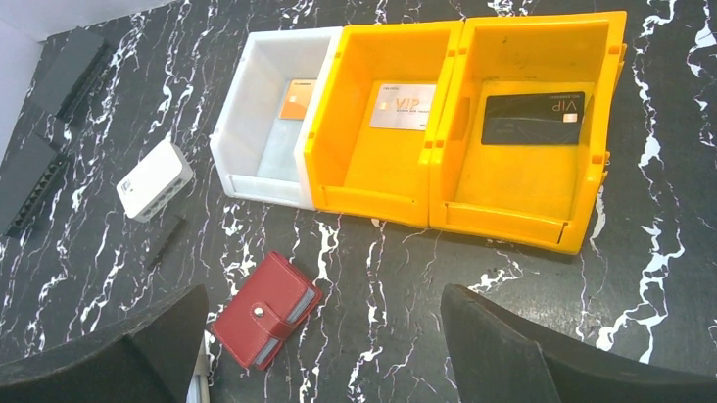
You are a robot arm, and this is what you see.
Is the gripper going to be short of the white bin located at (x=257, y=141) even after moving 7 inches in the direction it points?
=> yes
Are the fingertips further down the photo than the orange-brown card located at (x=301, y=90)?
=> Yes.
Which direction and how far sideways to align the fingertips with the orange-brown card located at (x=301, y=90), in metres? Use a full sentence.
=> Lining my fingers up with the orange-brown card located at (x=301, y=90) takes a sideways move of 0.027 metres to the left.
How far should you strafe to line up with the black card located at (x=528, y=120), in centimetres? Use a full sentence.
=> The off-center distance of the black card located at (x=528, y=120) from the gripper centerline is 19.4 centimetres to the right.
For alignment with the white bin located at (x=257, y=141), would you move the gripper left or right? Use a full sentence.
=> The side of the gripper that the white bin located at (x=257, y=141) is on is the left.
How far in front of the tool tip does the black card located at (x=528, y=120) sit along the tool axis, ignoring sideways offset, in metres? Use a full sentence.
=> The remaining forward travel before the fingers are even with the black card located at (x=528, y=120) is 0.259 metres.
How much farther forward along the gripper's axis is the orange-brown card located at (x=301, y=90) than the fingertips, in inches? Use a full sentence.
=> The orange-brown card located at (x=301, y=90) lies ahead of the gripper tips, along the gripper axis, by 15.5 inches.
